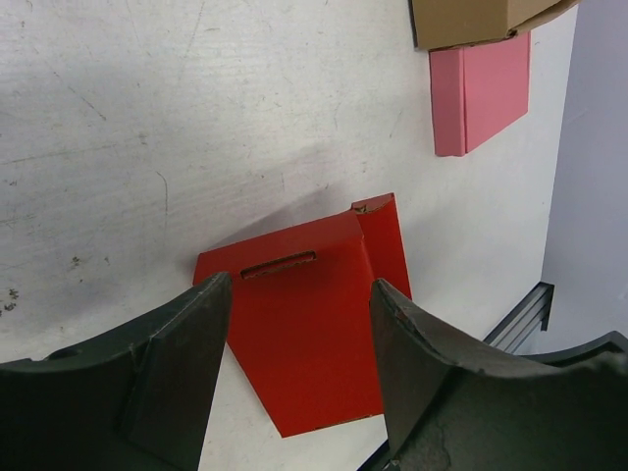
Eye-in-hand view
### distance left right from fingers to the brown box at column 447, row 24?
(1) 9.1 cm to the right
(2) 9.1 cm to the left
1

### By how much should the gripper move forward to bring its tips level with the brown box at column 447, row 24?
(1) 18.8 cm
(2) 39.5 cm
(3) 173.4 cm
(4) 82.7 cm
1

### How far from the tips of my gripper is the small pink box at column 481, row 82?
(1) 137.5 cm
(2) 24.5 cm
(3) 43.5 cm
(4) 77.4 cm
2

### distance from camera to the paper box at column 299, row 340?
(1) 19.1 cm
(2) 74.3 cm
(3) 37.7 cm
1

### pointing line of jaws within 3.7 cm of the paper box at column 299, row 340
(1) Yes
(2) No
2

